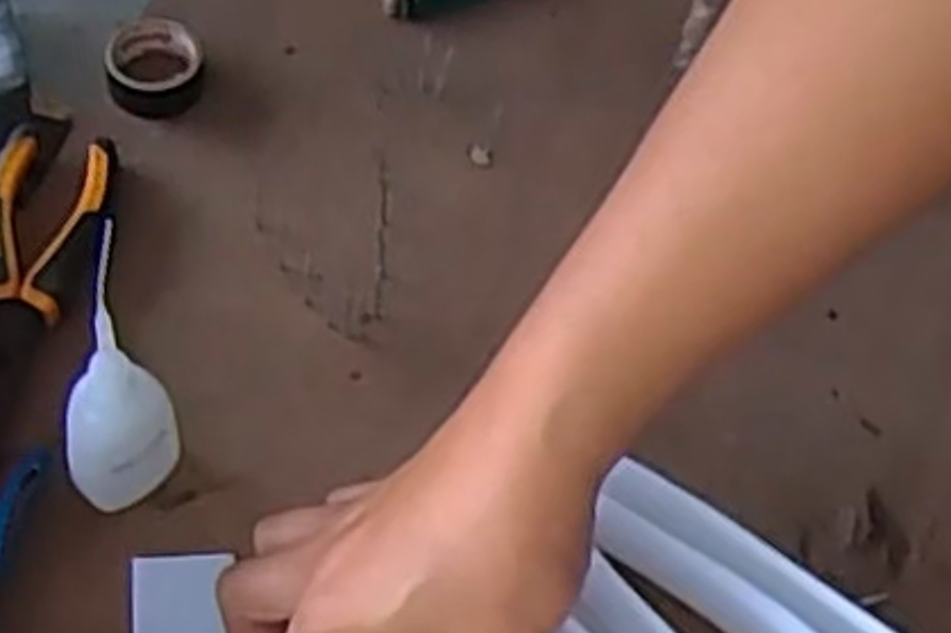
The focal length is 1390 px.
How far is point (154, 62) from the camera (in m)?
0.628
